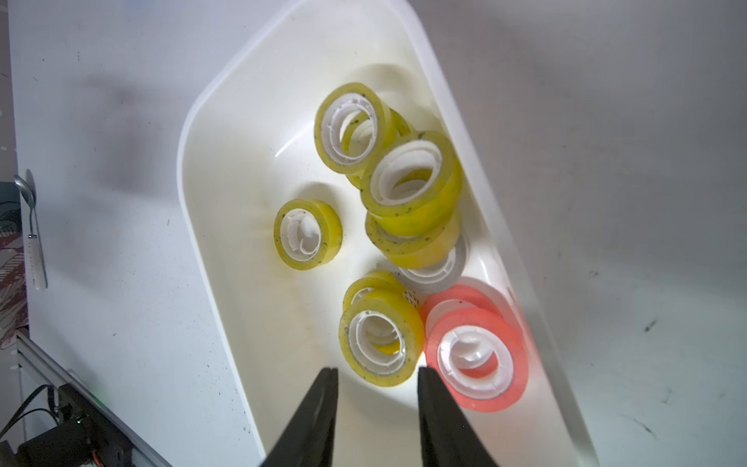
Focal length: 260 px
To bring the jaws onto the roll at 403,206 vertically in the wrist view, the gripper should travel 1.7 inches up.
From the fingertips, the distance to the tape at 307,229 comes to 5.2 inches.
To be in line with the roll at 403,206, the fingertips should slide 0.5 inches right.
The roll at 403,206 lies at roughly 4.7 inches from the camera.
